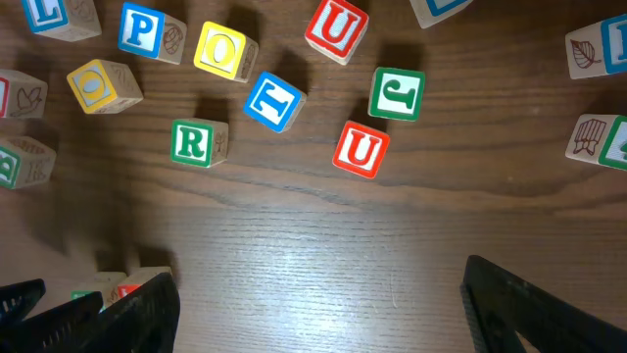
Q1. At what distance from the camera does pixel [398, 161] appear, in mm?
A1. 236mm from the camera.

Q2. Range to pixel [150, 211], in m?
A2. The camera is 0.269m from pixel [150, 211].

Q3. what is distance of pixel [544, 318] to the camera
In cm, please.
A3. It's 6.2cm away.

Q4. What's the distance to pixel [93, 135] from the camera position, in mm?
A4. The depth is 262mm.

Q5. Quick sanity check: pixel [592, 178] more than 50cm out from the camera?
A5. No.

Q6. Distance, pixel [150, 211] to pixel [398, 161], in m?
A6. The distance is about 0.208m.

